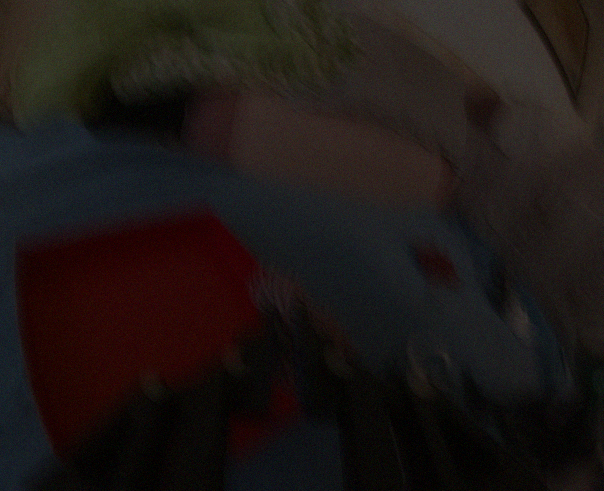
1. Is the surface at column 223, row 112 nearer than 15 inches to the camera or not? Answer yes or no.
No.
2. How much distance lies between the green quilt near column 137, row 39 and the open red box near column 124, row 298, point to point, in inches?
21.1 inches.
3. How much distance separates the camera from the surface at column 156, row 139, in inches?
18.8 inches.
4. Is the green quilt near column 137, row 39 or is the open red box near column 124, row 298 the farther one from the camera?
The green quilt.
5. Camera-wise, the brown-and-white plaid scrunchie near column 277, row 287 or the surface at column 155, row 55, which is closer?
The brown-and-white plaid scrunchie near column 277, row 287.
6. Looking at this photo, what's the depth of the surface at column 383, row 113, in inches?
23.1 inches.
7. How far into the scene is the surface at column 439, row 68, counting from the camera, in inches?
25.4 inches.
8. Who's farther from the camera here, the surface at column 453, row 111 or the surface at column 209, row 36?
The surface at column 453, row 111.
